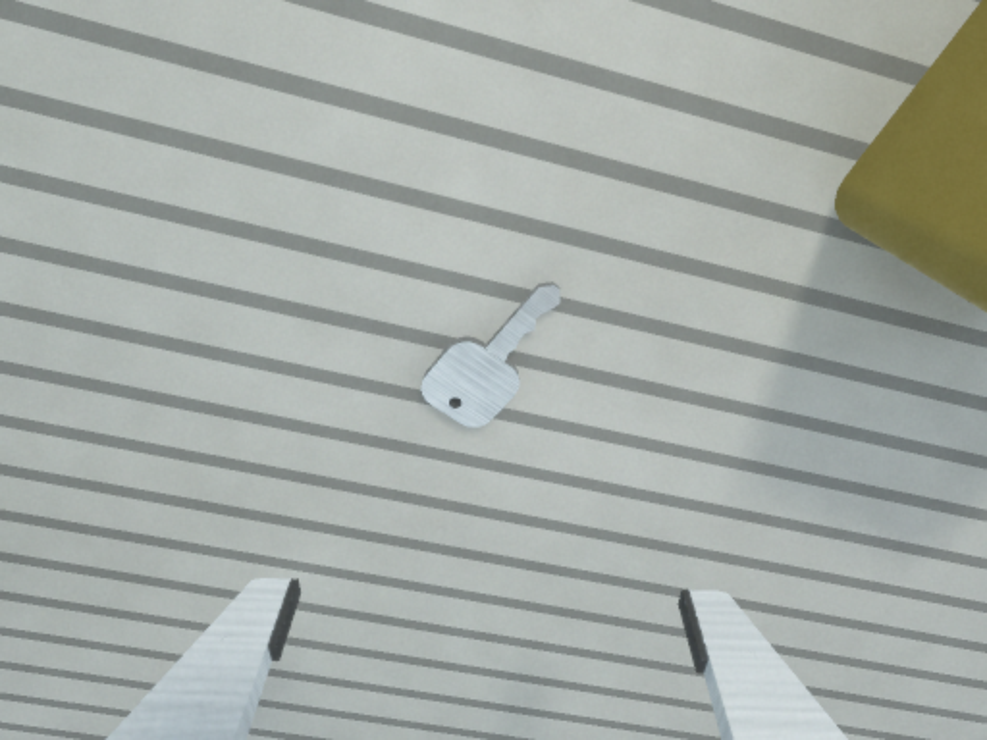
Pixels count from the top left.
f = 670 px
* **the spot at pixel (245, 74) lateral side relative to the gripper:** left
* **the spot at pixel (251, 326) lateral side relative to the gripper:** left
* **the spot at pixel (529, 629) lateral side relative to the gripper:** right
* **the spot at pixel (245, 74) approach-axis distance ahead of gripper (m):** 0.090
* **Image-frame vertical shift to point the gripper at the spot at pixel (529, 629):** down
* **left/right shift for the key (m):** left by 0.003
